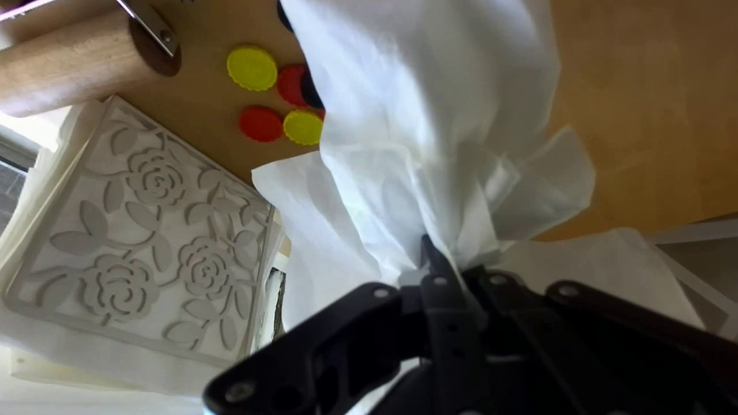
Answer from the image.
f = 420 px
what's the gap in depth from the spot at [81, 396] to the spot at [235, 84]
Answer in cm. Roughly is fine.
6
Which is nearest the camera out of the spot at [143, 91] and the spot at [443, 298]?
spot at [443, 298]
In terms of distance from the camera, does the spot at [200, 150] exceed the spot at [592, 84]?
yes
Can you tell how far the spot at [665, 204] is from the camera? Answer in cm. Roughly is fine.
38
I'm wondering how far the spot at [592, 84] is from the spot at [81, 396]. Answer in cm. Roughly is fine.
36
